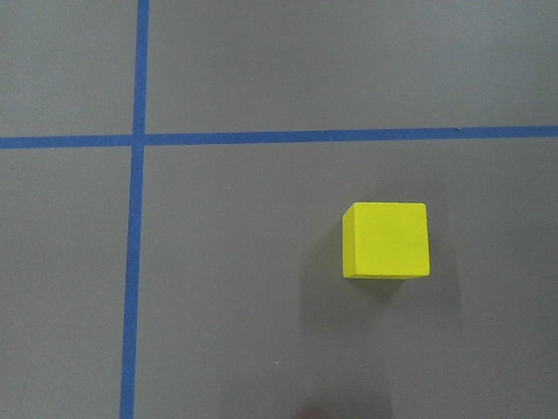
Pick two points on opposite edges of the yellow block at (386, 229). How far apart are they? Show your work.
Physical span ≈ 4.9 cm
Opposite edges: (386, 202), (386, 278)
Apparent span = 278 - 202 = 76 px
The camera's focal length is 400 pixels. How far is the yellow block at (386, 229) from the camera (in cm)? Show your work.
Depth = focal length * physical span / apparent span = 400 * 4.9 / 76 = 25.8 cm
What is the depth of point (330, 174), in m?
0.319
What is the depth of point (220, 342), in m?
0.295
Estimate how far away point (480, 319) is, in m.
0.297
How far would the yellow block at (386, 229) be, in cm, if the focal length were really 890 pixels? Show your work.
Depth = focal length * physical span / apparent span = 890 * 4.9 / 76 = 57.4 cm
